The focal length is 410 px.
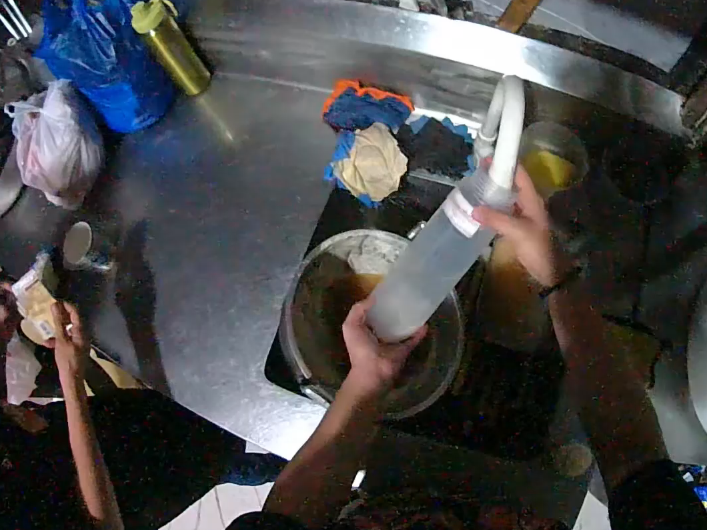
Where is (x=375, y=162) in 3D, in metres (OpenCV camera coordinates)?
(0.036, -0.174, 0.683)

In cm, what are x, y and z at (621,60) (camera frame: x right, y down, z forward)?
(37.9, -29.3, 44.0)

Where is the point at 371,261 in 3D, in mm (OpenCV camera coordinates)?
(30, -6, 682)

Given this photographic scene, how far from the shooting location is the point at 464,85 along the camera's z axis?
0.602 metres

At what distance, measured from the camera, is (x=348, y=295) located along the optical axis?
2.324 feet

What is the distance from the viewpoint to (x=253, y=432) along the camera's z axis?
606 mm

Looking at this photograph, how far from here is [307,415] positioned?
59.6 centimetres

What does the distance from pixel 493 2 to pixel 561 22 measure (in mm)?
101

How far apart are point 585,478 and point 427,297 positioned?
1.444 ft

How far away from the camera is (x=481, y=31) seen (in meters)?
0.505

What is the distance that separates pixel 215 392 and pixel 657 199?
775 millimetres

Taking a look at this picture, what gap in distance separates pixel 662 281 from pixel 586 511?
0.455 metres

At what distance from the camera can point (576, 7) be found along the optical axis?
415mm

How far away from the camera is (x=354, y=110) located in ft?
2.301

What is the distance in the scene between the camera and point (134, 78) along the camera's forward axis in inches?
25.98

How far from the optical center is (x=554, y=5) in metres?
0.429
